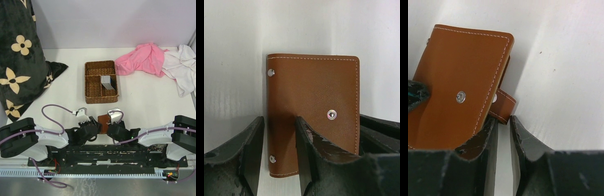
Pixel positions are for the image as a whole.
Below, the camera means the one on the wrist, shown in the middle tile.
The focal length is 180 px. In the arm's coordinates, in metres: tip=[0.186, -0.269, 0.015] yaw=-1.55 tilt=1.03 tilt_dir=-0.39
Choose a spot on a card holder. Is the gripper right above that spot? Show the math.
Card holder: pixel (313, 89)
Going straight down, the gripper lands at: (278, 120)
Gap right in the image: about 0.028 m
Gap up in the image: about 0.026 m
Image right, in the arm's axes = (cos(yaw), sin(yaw)) = (cos(-1.55), sin(-1.55)) = (0.021, -1.000)
Image up, in the arm's axes = (-sin(yaw), cos(yaw)) = (1.000, 0.021)
Move = gap right * image right + gap up * image up = 0.028 * (0.021, -1.000) + 0.026 * (1.000, 0.021) = (0.027, -0.027) m
New position = tip + move = (0.186, -0.269) + (0.027, -0.027) = (0.213, -0.296) m
Length of the move = sqrt(0.027^2 + (-0.027)^2) = 0.038 m
Lined up (within 0.02 m)? 0.038 >= 0.02, so no
